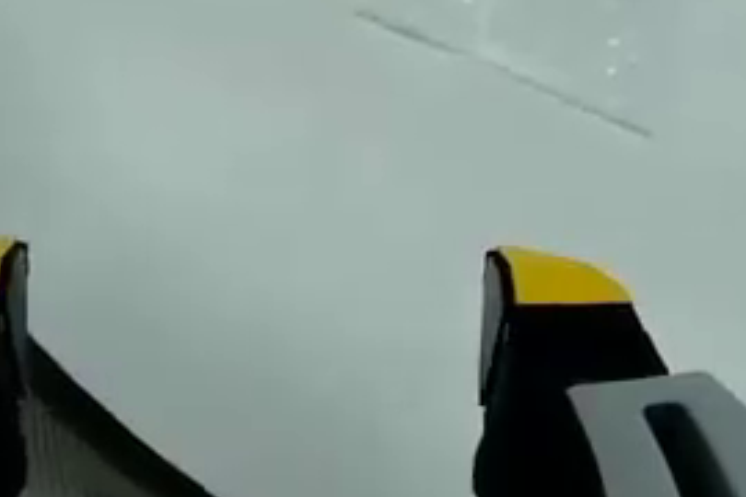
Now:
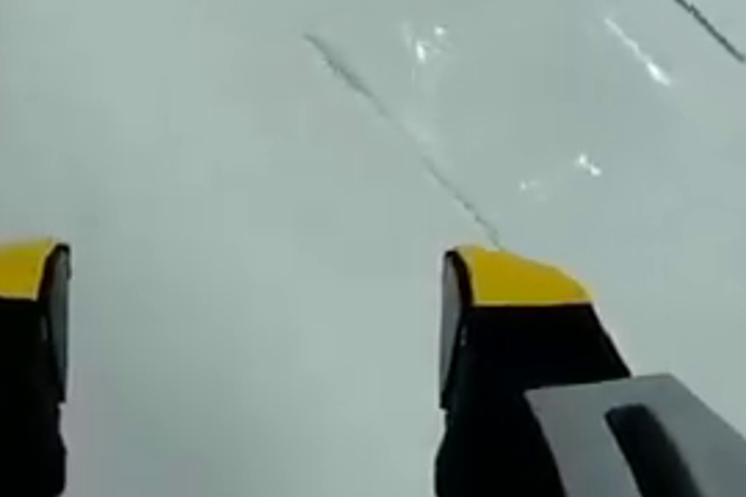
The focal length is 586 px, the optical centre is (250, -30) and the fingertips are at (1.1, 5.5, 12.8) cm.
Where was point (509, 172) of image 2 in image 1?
[589, 59]
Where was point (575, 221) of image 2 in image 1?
[655, 75]
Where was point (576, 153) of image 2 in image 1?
[629, 19]
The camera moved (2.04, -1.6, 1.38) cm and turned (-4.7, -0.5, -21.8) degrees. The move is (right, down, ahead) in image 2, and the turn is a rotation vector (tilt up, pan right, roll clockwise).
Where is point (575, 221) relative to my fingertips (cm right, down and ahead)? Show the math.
Match in image 1: (655, 75)
Lens distortion: large, but it has little effect on this depth
Without the rotation = (655, 75) rotated by (4.7, 0.5, 21.8) degrees = (596, 168)
Shift in y = 168 - 221 = -53 px
Pixels from centre = 168 - (-30) = 198 px
Depth = (focal length * move down - pixels from centre * move ahead) / shift = (586 * (-1.6) - 198 * 1.38) / (-53) = (-937.6 - 273.24) / (-53) = -1210.84 / (-53) = 22.8 cm
Right of the camera ≈ 15.4 cm
Down from the camera ≈ 11.9 cm
Offset = (right, down, depth) - fingertips = (15.4, 11.9, 22.8) - (1.1, 5.5, 12.8) = (14.3, 6.4, 10.0) cm
Is that point where the fingertips would close? no
